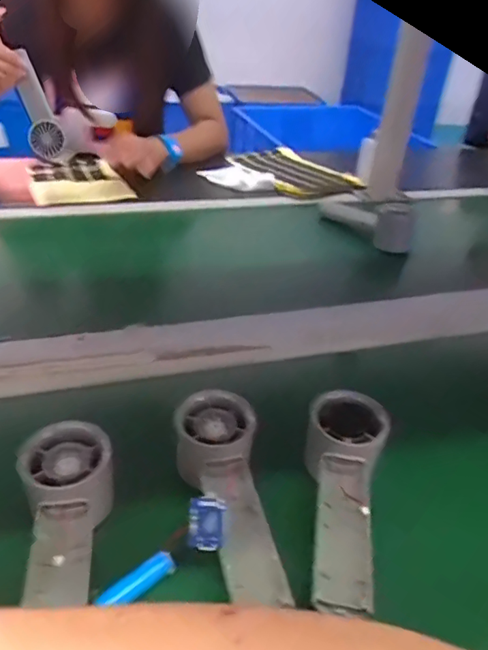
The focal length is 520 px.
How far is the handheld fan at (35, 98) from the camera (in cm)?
76.8
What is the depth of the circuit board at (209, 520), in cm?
32.4
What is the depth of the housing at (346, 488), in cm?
36.0
